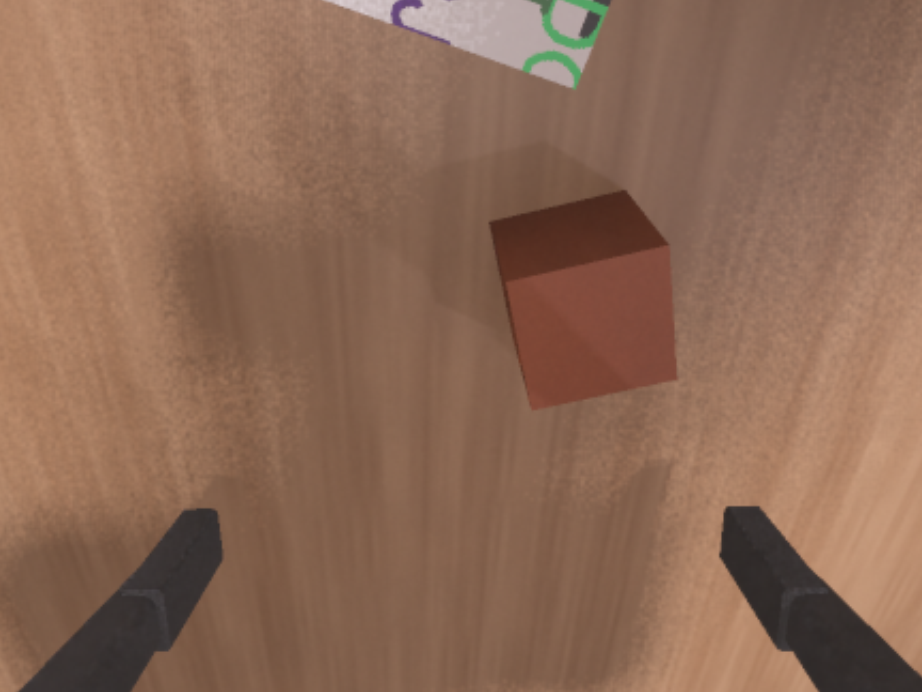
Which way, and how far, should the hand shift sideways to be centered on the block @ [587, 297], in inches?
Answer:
It's 0.8 in to the right.
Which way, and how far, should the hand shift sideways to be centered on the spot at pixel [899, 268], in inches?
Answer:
It's 3.6 in to the right.
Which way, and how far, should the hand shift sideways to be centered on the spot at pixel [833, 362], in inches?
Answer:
It's 3.3 in to the right.
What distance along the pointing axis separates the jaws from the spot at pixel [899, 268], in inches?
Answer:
1.1 in forward.
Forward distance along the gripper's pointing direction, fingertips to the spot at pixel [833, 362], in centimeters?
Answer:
Around 3.4 cm to go.
